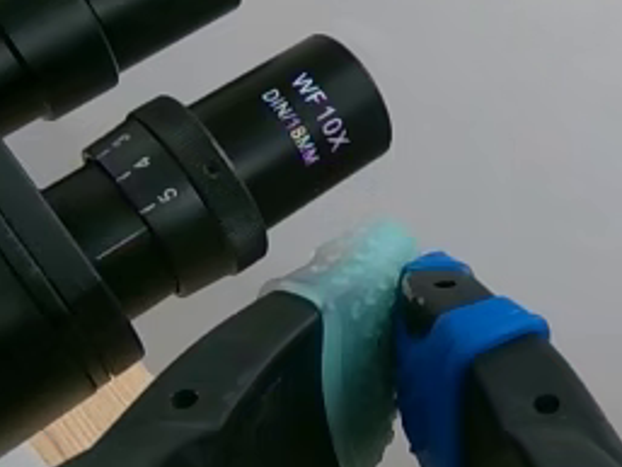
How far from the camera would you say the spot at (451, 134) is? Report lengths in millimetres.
Around 1070 mm
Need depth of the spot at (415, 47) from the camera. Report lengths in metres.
Around 1.009 m
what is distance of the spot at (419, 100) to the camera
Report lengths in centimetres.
Around 104.7 cm
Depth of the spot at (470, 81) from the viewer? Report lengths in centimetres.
Around 102.8 cm
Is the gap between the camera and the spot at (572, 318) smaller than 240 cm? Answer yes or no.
Yes
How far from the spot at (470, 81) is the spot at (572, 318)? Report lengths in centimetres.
Around 37.8 cm
